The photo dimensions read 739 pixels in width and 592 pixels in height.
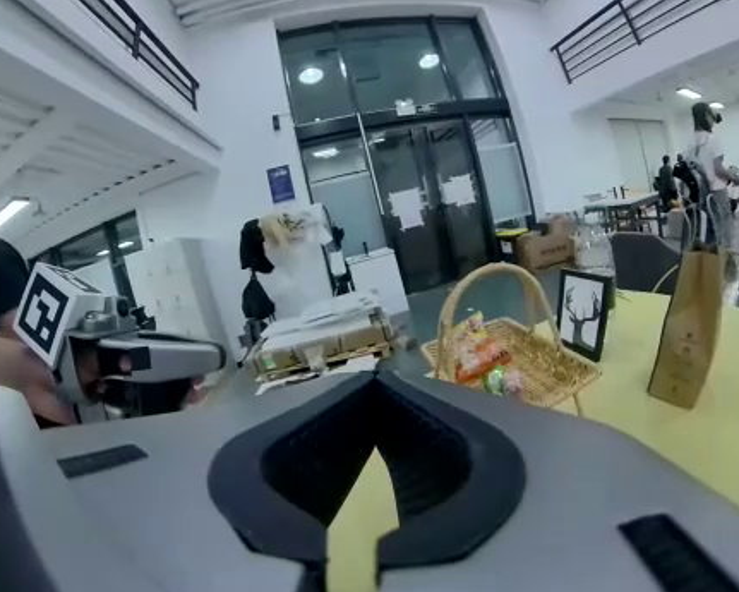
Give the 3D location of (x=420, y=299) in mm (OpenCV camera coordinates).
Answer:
(689, 56, 3482)

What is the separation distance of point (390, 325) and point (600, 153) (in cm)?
500.1

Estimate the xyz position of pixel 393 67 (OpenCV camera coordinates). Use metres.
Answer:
(0.342, -3.429, 2.985)

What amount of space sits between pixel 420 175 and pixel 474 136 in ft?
3.75

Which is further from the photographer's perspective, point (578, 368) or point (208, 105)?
point (208, 105)

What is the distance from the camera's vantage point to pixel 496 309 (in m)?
2.59

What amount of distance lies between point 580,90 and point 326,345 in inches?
212.25

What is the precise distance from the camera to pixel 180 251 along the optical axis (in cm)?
255.4

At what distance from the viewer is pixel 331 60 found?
2.82 metres

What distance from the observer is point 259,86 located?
2.58m

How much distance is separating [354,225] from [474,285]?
72.61 inches

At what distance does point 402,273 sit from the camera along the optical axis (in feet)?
12.09

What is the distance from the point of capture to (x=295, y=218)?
2.82 metres

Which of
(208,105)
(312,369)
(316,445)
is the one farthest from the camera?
(208,105)

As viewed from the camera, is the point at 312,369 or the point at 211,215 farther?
the point at 211,215

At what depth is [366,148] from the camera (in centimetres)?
316.5

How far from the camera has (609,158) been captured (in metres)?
3.32

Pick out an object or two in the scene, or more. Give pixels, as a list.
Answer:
- brown paper bag (688, 326)
